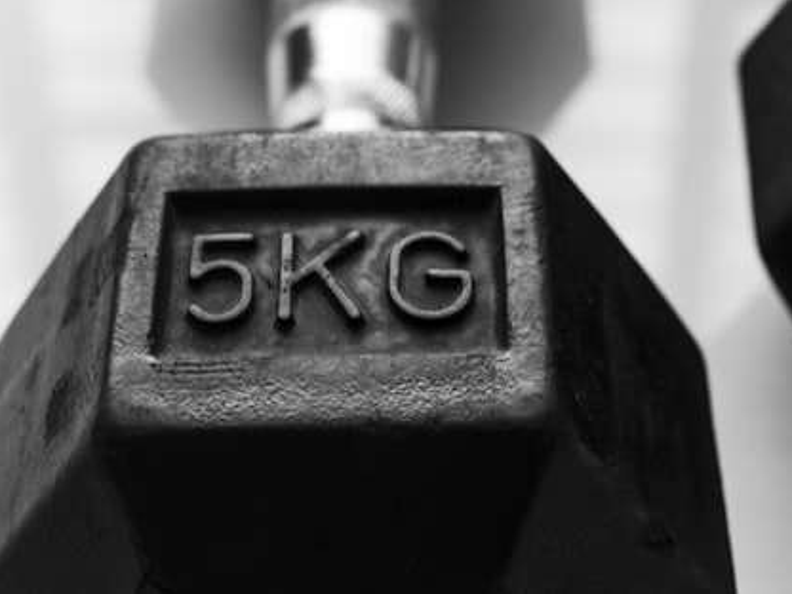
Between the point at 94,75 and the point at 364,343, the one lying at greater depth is the point at 94,75.
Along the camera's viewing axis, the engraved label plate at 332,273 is 442 millimetres out.
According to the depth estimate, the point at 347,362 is 429 millimetres from the camera.
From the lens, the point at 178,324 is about 435 millimetres away.
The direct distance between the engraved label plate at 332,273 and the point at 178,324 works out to 22 millimetres.
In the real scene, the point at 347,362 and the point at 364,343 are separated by 5 millimetres, point to point.
